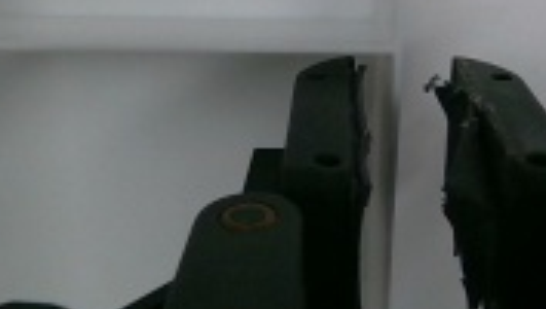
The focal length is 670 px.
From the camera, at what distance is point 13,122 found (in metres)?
0.127

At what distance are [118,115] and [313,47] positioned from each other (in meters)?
0.047

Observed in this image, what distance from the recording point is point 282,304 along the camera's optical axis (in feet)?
0.199

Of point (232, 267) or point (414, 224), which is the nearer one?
point (232, 267)

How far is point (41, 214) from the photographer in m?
0.133

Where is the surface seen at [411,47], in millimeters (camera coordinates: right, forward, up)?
(25, 119, 19)

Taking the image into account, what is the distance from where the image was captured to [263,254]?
0.067 metres

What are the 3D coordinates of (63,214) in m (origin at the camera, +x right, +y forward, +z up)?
(-0.039, 0.133, -0.011)

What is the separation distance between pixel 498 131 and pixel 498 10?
0.046 metres

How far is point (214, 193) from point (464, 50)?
0.054 meters

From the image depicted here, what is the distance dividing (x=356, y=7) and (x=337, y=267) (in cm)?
5.6

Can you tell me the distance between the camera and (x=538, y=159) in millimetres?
73

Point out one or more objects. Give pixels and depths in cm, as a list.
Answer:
- crosswise partition (121, 35): 11.2 cm

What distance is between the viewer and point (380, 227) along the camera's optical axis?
0.129m

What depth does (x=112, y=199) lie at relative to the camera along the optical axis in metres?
0.132

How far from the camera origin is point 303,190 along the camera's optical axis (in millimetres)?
75

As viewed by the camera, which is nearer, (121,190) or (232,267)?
(232,267)
